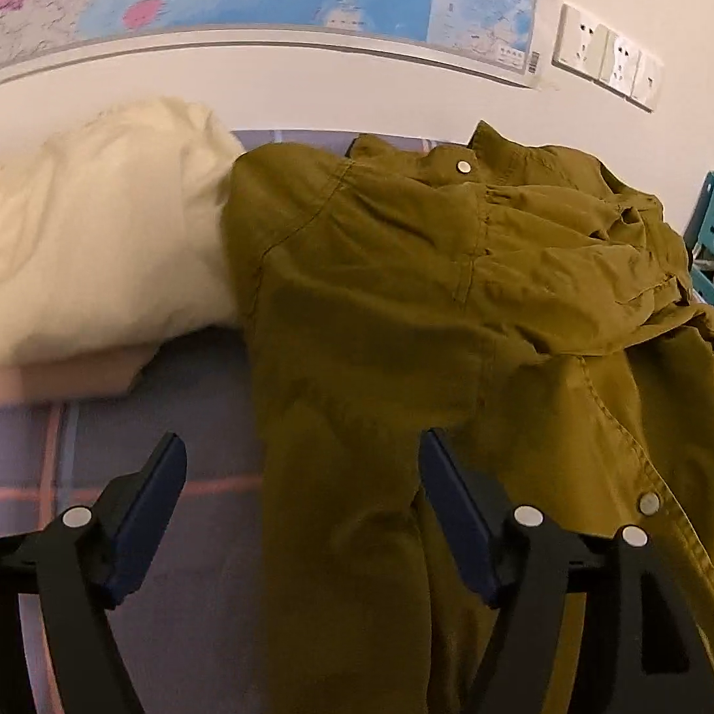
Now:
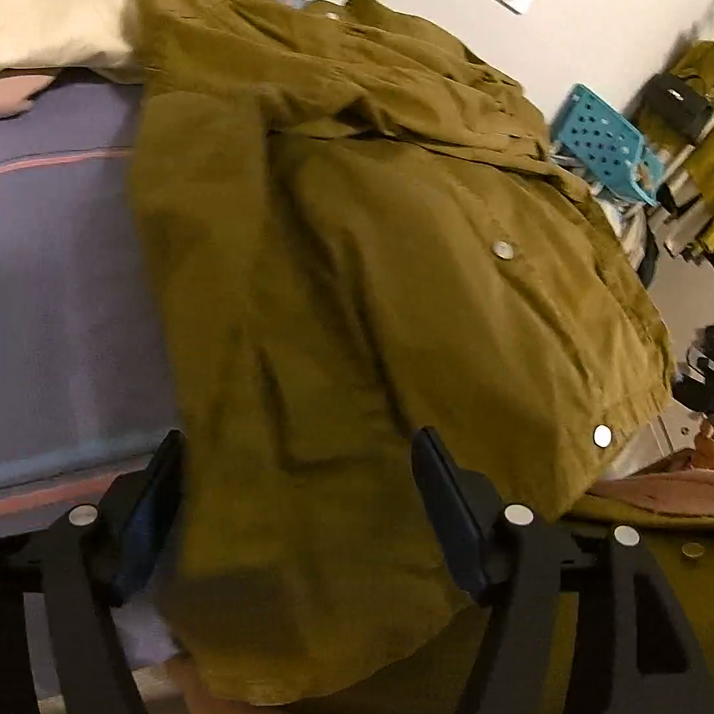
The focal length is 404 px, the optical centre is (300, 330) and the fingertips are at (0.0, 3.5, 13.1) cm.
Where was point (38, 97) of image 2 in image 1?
[146, 370]
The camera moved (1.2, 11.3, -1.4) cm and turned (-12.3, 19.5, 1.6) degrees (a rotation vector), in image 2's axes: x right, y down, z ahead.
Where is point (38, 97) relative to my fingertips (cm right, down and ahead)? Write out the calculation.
Same point in image 1: (146, 370)
Lens distortion: too large to triangulate
Depth by eye ≈ 18.9 cm
Right of the camera ≈ -17.1 cm
Down from the camera ≈ -15.3 cm
Offset = (right, down, depth) − fingertips = (-17.1, -15.3, 18.9) − (0.0, 3.5, 13.1) = (-17.1, -18.8, 5.8) cm
Between the fingers? no
